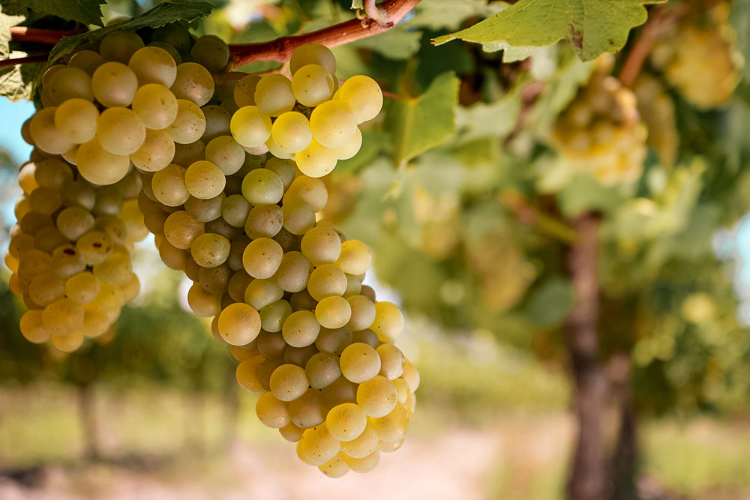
straight-line distance the grape cluster located at (248, 223) to the green leaf located at (422, 118): 0.118 meters
the grape cluster located at (248, 223) length: 0.153 meters
the grape cluster located at (248, 223) breadth: 0.101 meters
farther target (the grape cluster located at (248, 223), the green leaf located at (422, 118)): the green leaf
camera-to-green grape located at (100, 163) distance: 0.205 meters
the green grape located at (100, 163) estimated length: 0.016 meters
